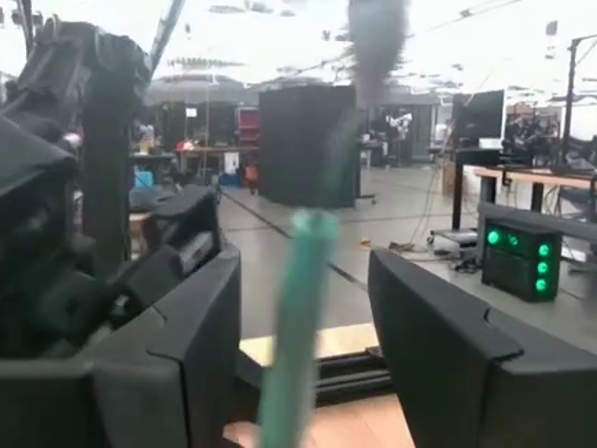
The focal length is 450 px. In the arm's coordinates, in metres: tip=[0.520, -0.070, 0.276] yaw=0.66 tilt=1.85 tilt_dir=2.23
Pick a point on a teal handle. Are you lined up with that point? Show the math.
Teal handle: pixel (291, 374)
Going straight down, the gripper lands at: (313, 277)
Offset right in the image ≈ -0.006 m
Offset up in the image ≈ 0.001 m
Image right, in the arm's axes = (cos(yaw), sin(yaw)) = (cos(0.66), sin(0.66)) = (0.790, 0.613)
Image up, in the arm's axes = (-sin(yaw), cos(yaw)) = (-0.613, 0.790)
Move = offset right × image right + offset up × image up = -0.006 × (0.790, 0.613) + 0.001 × (-0.613, 0.790) = (-0.005, -0.003) m
Goal = tip + move = (0.520, -0.070) + (-0.005, -0.003) = (0.515, -0.073) m
Length of the move = √((-0.005)² + (-0.003)²) = 0.006 m
Lined up (within 0.02 m)? 0.006 < 0.02, so yes
